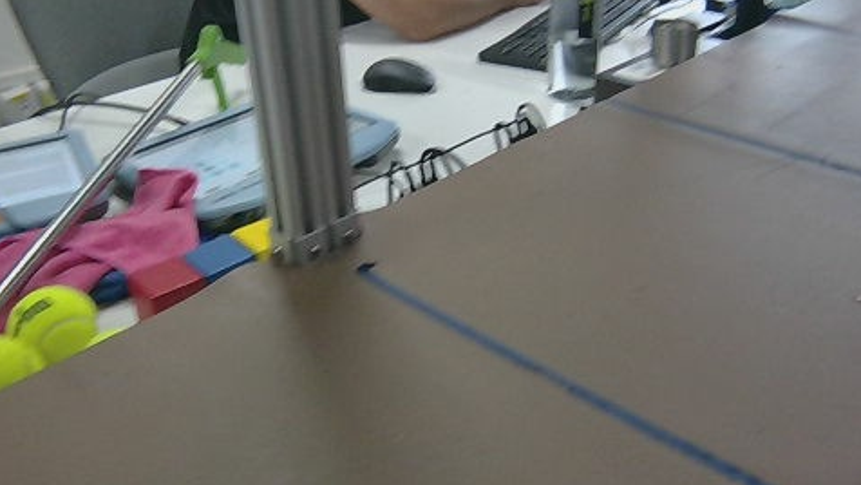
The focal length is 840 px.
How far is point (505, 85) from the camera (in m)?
1.226
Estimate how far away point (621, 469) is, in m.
0.466
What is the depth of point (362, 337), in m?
0.592
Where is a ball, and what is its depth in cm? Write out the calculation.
Location: (53, 317)
Edge pixels: (36, 348), (76, 290)
Size in the image = sqrt((76 - 36)^2 + (348 - 290)^2) = 70 px
Physical size: about 5.9 cm
Distance from the camera = focal length * physical size / size in the image = 840 * 5.9 / 70 = 70.8 cm
